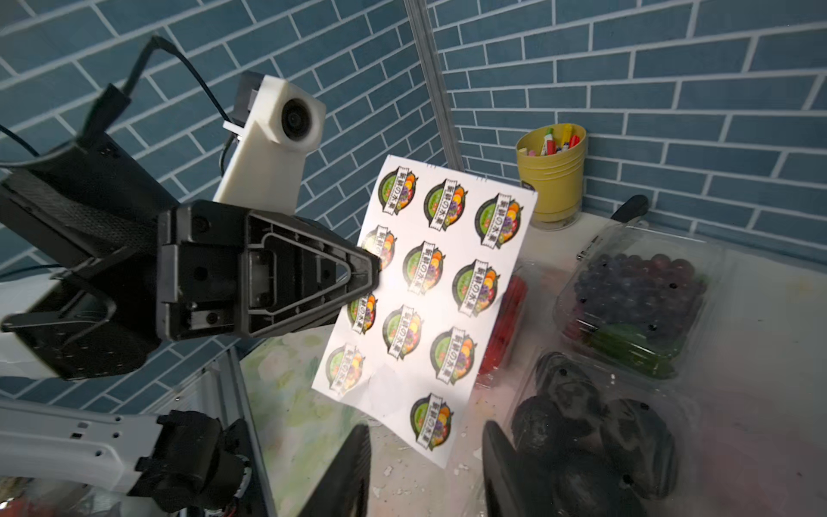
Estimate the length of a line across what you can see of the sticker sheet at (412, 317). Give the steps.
Physical span ≈ 11.8 cm
Edges: (378, 419), (462, 173)
Span in pixels = √((462 − 378)² + (419 − 173)²) = 260 px
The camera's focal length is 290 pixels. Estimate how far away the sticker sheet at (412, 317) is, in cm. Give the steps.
Distance from the camera = focal length × physical span / span in pixels = 290 × 11.8 / 260 = 13.2 cm
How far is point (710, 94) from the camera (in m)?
0.390
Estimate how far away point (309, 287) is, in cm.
18.1
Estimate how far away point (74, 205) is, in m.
0.165
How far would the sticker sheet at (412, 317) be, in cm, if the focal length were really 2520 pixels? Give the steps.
Distance from the camera = focal length × physical span / span in pixels = 2520 × 11.8 / 260 = 114.4 cm
